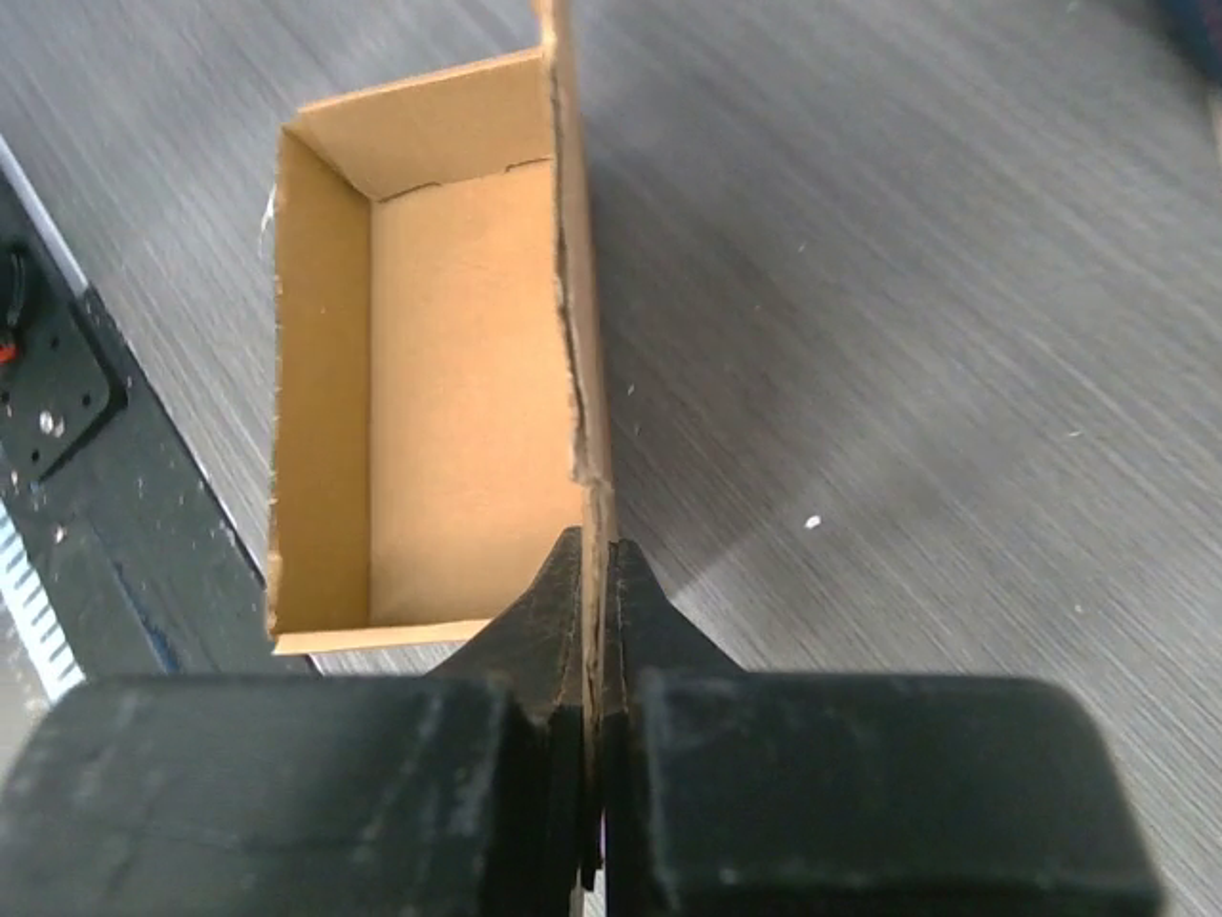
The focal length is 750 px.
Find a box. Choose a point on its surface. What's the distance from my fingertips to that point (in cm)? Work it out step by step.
Where the fingertips would meet: at (599, 548), depth ~ 14.9 cm
Box: at (440, 449), depth ~ 26.5 cm
Forward = object depth - fingertip depth = 26.5 - 14.9 = 11.6 cm
Right of the fingertips ~ -5.9 cm
Down from the fingertips ~ -2.1 cm
Distance = sqrt(forward**2 + right**2 + down**2) = sqrt(11.6**2 + (-5.9)**2 + (-2.1)**2) = 13.2 cm
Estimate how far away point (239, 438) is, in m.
0.331
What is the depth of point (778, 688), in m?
0.034
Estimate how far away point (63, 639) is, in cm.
34.7
